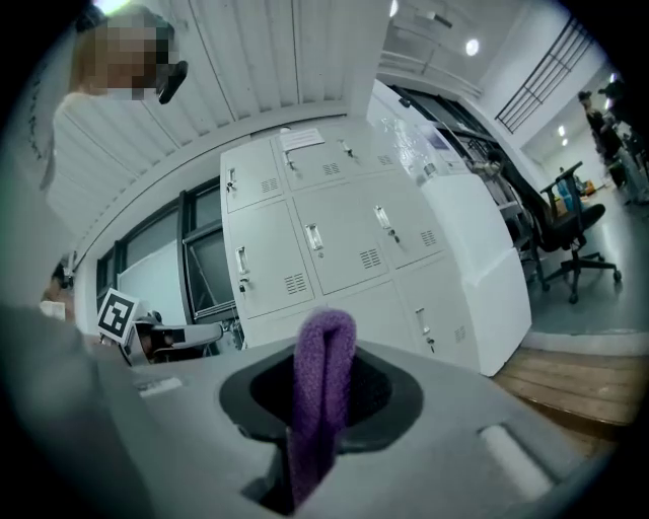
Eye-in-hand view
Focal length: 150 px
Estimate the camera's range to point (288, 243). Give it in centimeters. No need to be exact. 57 centimeters, roughly.
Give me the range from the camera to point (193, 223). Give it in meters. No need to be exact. Depth: 1.50 meters.
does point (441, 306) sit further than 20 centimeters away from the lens yes
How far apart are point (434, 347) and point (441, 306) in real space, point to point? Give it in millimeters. About 167 millimeters, straight-line.
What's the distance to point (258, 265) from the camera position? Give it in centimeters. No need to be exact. It's roughly 55 centimeters from the lens.
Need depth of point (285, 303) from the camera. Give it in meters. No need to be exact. Roughly 0.52 meters from the viewpoint.
